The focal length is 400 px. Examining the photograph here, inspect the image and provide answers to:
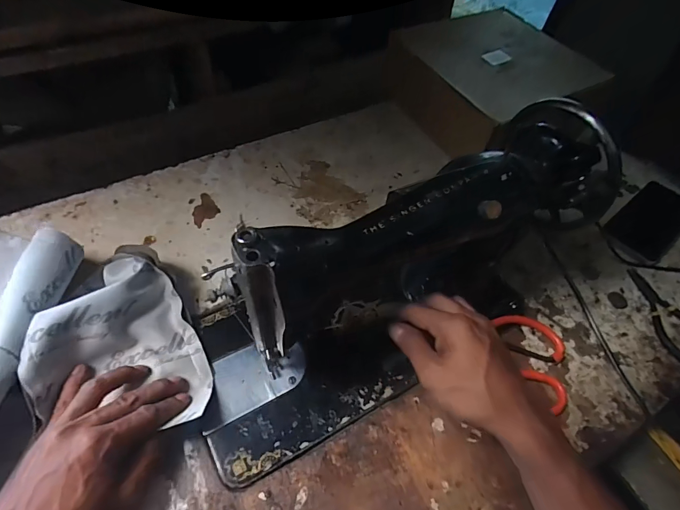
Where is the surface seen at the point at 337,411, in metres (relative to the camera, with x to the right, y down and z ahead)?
(-0.002, 0.154, 0.390)

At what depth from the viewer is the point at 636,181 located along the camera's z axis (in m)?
0.600

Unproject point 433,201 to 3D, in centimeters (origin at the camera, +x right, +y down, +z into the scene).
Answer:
(7.6, -4.4, 32.1)

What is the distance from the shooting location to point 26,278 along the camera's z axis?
383mm

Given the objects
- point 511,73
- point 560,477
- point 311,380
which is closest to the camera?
point 560,477

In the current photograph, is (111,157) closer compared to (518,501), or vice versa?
(518,501)

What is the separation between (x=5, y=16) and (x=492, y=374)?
64.6 cm

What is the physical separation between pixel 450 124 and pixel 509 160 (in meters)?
0.278

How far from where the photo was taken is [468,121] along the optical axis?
21.88 inches

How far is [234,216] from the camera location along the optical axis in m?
0.530

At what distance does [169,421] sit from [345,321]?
19.7cm

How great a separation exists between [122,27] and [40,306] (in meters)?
0.383

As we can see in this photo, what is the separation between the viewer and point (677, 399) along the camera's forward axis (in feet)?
1.629

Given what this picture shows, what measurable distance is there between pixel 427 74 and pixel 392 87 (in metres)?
0.078

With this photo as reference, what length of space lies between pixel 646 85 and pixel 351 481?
0.731m

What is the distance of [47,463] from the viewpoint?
0.950 ft

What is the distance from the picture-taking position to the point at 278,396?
39.4 centimetres

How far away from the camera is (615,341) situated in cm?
44.7

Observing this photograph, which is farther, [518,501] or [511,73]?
[511,73]

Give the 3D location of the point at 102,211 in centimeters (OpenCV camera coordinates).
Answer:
(-30.5, -5.5, 52.4)

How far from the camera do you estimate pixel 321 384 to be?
1.328ft

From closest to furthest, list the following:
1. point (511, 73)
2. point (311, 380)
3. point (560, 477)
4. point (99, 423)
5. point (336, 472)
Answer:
point (560, 477), point (99, 423), point (336, 472), point (311, 380), point (511, 73)

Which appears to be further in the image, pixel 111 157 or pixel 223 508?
pixel 111 157
